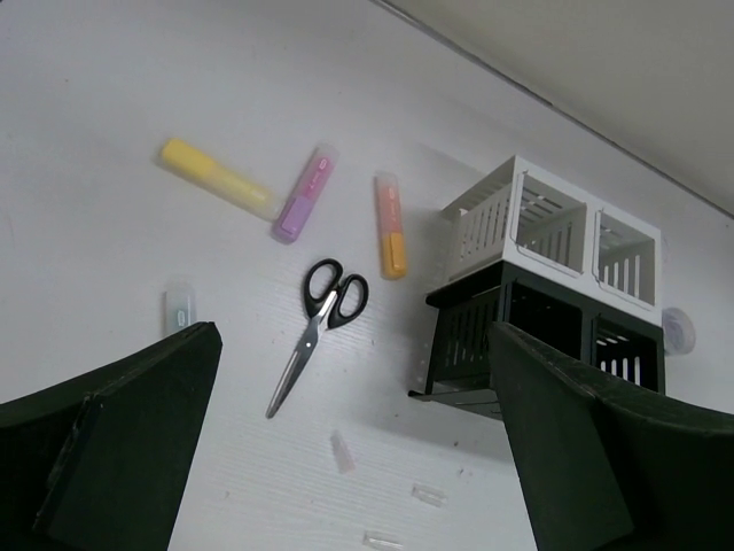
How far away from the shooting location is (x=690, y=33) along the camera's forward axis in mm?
530

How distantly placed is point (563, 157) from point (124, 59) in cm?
54.7

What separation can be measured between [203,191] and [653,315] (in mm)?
435

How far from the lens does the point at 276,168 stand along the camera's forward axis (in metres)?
0.450

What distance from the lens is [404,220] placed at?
493 millimetres

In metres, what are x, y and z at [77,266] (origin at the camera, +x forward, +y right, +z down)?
(0.359, -0.236, -0.012)

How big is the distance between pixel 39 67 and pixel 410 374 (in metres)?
0.435

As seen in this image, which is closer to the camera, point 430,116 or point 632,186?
point 430,116

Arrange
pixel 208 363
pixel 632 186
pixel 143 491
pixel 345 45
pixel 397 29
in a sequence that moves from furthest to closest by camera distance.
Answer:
pixel 632 186 > pixel 397 29 > pixel 345 45 > pixel 208 363 > pixel 143 491

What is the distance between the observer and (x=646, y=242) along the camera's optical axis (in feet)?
1.488

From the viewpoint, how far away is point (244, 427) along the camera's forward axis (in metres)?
0.375

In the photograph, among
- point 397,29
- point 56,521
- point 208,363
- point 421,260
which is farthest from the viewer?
point 397,29

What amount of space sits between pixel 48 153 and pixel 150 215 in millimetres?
94

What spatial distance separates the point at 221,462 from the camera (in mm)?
362

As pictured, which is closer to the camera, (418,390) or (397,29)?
(418,390)

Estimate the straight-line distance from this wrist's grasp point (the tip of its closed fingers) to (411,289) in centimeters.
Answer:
32.7

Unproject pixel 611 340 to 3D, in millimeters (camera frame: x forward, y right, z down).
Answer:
(425, 230, 56)

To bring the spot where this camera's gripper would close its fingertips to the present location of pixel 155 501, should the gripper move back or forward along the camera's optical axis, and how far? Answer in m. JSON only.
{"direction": "back", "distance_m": 0.043}

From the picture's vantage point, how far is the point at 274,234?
430mm

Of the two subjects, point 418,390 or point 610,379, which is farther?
point 418,390

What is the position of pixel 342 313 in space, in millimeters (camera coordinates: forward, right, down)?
(434, -27, 31)

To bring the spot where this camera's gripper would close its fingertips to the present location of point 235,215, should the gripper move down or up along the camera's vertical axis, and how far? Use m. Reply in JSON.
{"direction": "up", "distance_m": 0.079}

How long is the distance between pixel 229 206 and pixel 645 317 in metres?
0.400

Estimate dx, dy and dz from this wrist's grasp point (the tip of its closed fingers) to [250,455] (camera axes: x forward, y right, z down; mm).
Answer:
(222, -93, 128)

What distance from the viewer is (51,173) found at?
1.211 feet

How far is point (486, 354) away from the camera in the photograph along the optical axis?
35.7 centimetres

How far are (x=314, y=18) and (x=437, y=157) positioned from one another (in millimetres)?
216
